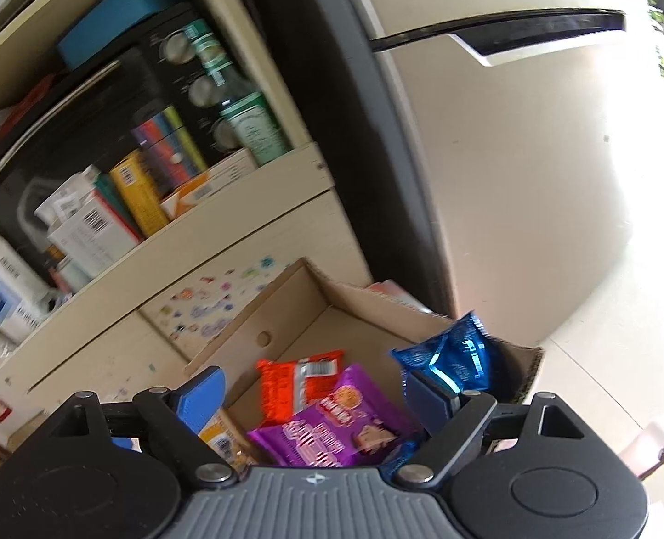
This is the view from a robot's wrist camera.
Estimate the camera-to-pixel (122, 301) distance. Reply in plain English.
Its depth is about 0.339 m.

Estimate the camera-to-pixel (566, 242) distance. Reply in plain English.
Its depth is about 0.434 m.

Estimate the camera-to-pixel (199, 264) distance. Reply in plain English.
Its depth is about 0.360 m.

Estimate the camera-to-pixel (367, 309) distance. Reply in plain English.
Its depth is about 0.366 m.

